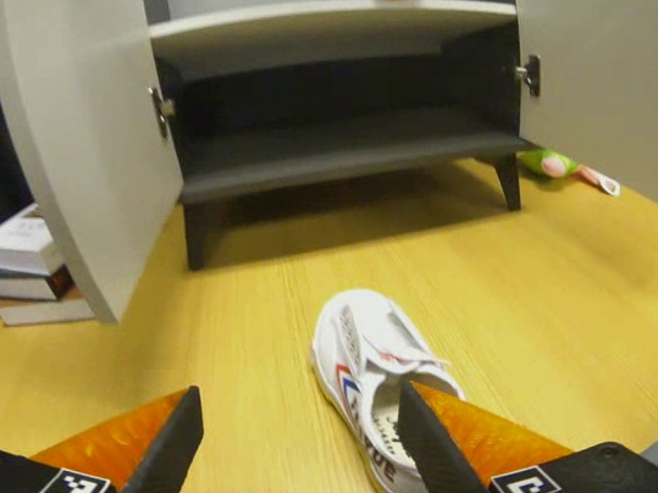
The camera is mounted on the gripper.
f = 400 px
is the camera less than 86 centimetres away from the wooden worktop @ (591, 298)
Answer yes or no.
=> yes
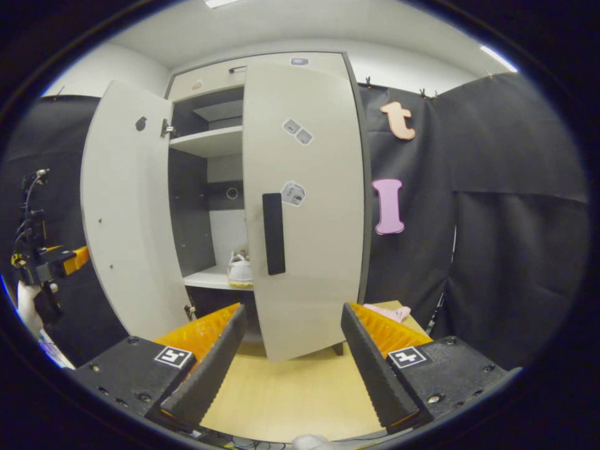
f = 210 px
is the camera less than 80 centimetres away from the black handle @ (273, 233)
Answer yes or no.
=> yes
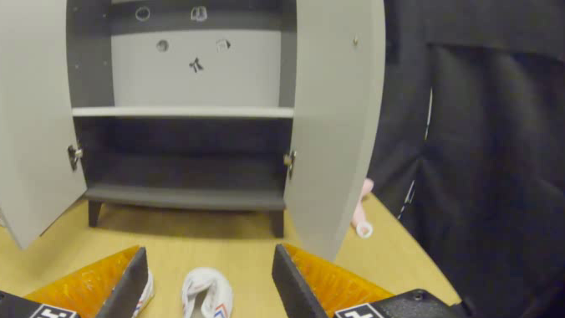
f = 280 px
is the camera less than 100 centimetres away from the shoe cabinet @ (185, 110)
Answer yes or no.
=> yes
